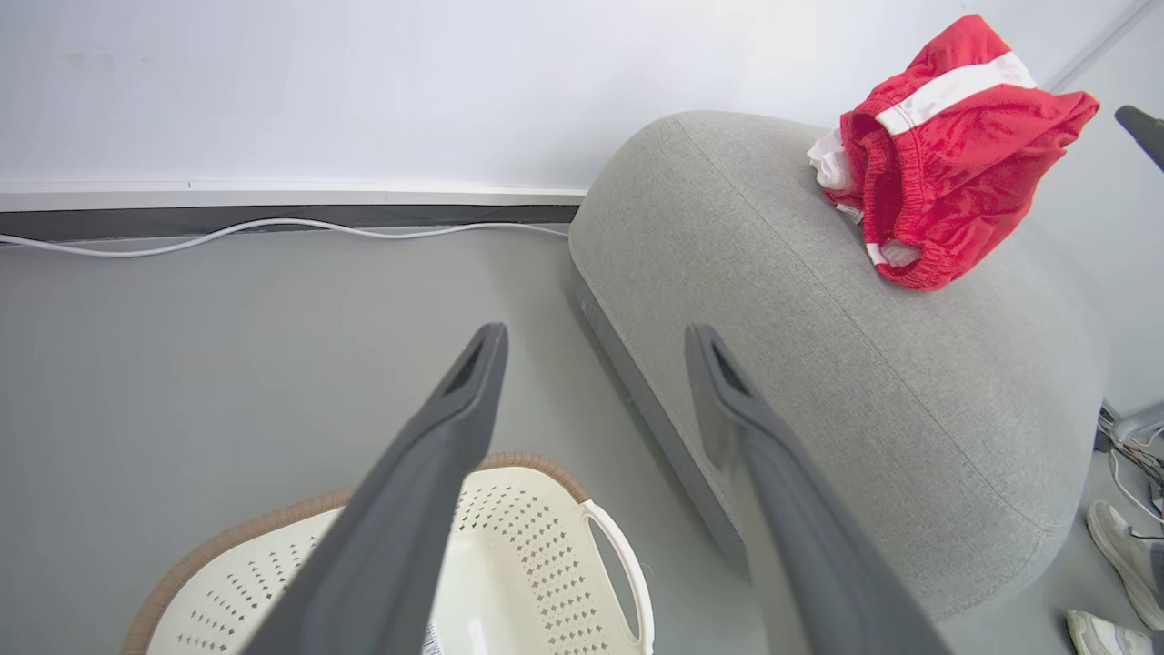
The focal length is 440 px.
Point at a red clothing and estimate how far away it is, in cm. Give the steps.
Pixel: (945, 155)
Endpoints: (891, 77), (1019, 222)
Size in pixels = √((1019 - 891)² + (222 - 77)²) = 193 px
Actual size ≈ 15.1 cm
Distance = focal length · actual size / size in pixels = 440 · 15.1 / 193 = 34.4 cm
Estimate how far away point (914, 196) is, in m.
0.327
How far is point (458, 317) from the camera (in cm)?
51.8
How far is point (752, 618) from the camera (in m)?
0.454
